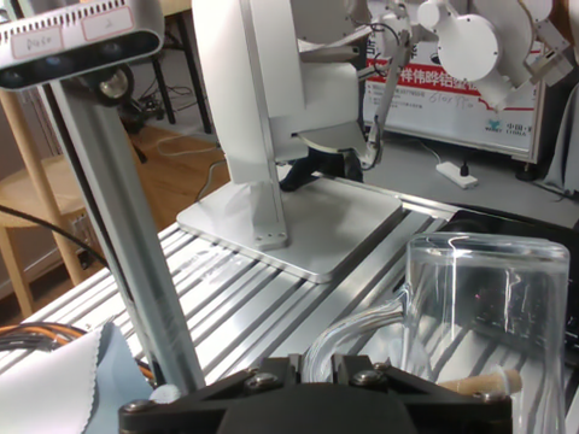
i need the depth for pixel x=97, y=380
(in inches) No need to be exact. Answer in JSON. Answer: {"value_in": 22}
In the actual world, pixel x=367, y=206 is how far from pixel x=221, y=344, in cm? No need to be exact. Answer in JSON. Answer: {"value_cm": 30}
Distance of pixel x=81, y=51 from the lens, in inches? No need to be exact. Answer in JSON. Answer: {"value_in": 10}
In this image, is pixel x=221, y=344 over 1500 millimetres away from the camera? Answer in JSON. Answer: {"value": false}
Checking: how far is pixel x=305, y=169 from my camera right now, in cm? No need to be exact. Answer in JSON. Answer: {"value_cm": 87}
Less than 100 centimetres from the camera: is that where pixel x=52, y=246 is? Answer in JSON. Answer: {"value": false}
